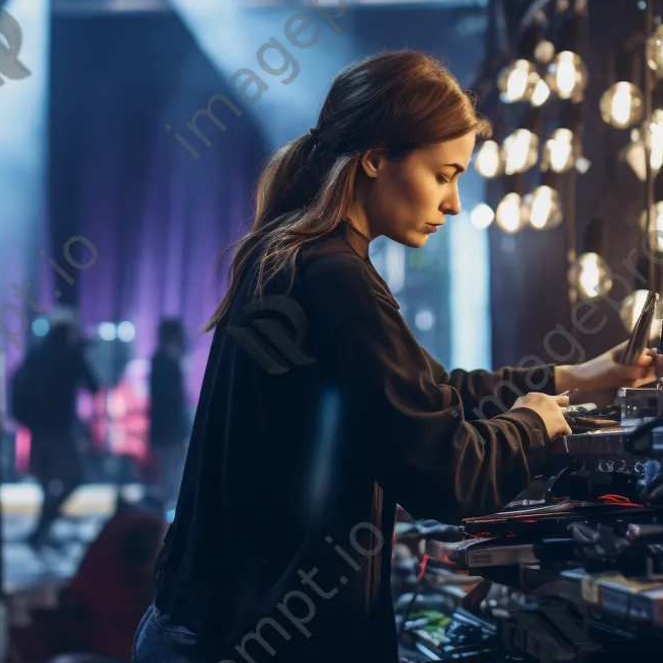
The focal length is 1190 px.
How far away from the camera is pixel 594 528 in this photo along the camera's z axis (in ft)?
4.90

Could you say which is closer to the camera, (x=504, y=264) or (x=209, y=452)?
(x=209, y=452)

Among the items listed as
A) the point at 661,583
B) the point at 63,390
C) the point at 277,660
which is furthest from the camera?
the point at 63,390

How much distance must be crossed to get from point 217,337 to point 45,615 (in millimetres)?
3392

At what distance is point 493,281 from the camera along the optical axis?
6.29 m

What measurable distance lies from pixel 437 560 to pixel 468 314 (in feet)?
37.2

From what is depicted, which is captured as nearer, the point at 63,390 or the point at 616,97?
the point at 616,97

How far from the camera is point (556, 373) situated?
2.27 metres

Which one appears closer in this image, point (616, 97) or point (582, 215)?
point (616, 97)

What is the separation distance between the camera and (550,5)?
4.19m

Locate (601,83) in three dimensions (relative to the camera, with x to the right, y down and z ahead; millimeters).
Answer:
(1069, -980, 4616)

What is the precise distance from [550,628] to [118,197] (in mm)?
12518

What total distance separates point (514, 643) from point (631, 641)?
0.23 m

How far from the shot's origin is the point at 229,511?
1.63 m

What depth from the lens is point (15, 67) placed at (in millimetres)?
12544

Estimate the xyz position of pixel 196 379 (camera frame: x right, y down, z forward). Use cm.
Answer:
(-157, 55, 1402)

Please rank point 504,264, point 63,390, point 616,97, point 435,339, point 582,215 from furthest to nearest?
point 435,339
point 63,390
point 504,264
point 582,215
point 616,97

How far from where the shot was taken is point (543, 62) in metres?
4.41

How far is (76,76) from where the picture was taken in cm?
1344

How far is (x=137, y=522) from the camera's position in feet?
15.6

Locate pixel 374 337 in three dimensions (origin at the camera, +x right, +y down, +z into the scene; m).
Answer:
(0.05, 0.01, 1.53)

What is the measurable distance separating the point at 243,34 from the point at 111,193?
2.71 meters

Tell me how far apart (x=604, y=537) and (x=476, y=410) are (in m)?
0.87
